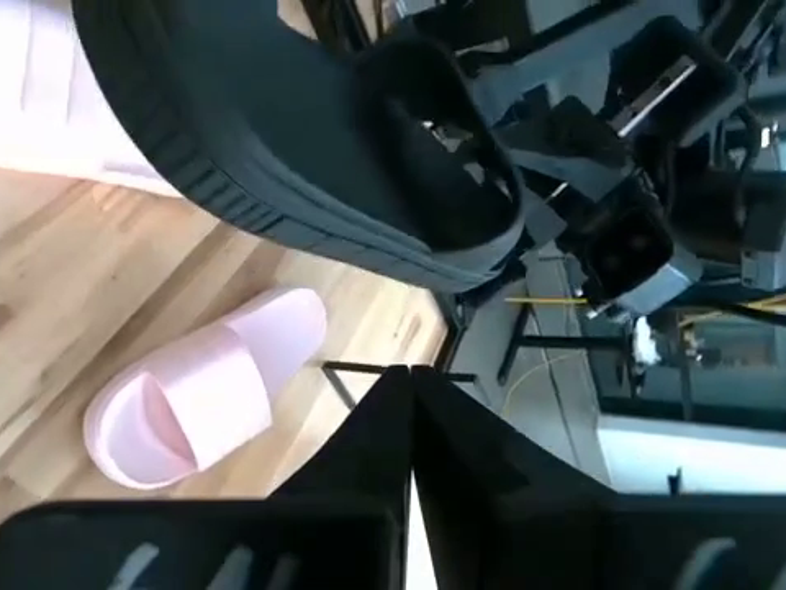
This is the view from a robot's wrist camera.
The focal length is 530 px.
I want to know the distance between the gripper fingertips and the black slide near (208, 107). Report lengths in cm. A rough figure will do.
8
